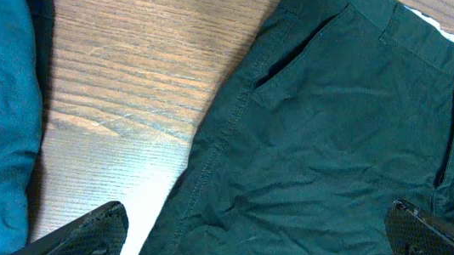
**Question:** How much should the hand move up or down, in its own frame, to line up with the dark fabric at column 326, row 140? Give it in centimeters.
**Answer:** In the end effector's frame, the vertical correction needed to align with the dark fabric at column 326, row 140 is 9.4 cm down.

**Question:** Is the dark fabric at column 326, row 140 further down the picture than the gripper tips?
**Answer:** No.

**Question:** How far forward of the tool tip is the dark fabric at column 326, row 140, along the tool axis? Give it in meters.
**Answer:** Measured along the approach axis, the fingertips are short of the dark fabric at column 326, row 140 by 0.209 m.

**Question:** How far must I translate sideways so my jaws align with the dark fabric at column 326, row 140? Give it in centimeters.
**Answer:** Centering the tool tip on the dark fabric at column 326, row 140 calls for a sideways translation of 8.0 cm to the right.

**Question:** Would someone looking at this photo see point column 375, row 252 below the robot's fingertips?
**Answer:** Yes.

